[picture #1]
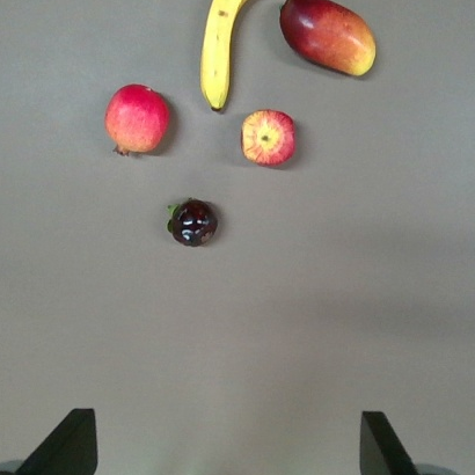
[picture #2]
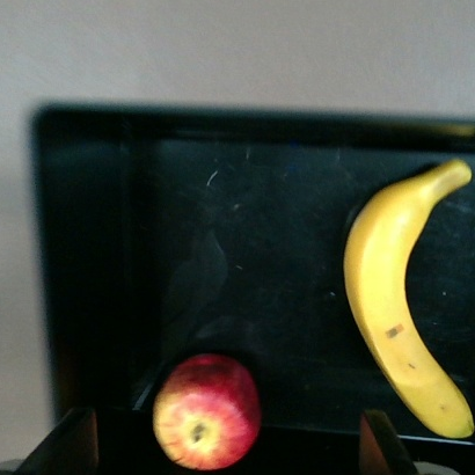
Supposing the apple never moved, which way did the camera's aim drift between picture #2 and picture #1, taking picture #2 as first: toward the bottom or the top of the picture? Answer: The bottom.
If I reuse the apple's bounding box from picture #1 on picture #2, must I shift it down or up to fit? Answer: Down.
